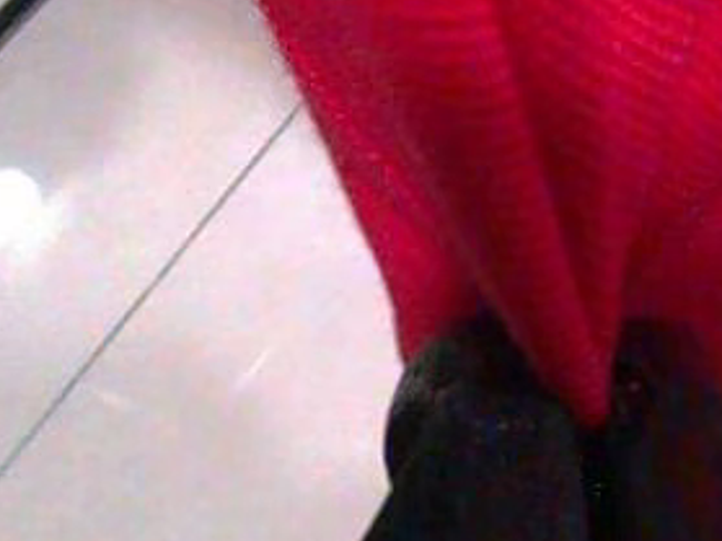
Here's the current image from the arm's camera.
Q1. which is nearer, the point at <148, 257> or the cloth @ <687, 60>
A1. The cloth @ <687, 60> is closer.

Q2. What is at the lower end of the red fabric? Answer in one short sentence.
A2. The black gripper fingers are at the lower end of the red fabric.

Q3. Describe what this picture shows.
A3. A piece of red fabric hangs in folds by dark gripper fingers, with a pale, shiny surface crossed by a thin dark line behind it.

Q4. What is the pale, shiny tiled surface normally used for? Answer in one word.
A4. Walking

